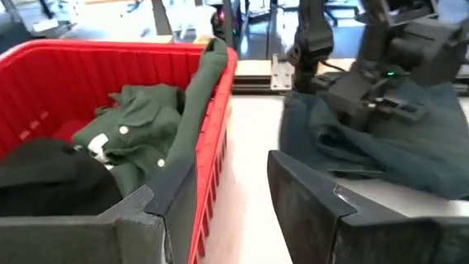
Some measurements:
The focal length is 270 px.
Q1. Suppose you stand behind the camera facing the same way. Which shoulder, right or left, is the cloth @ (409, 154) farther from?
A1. left

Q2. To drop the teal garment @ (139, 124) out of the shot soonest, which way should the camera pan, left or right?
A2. right

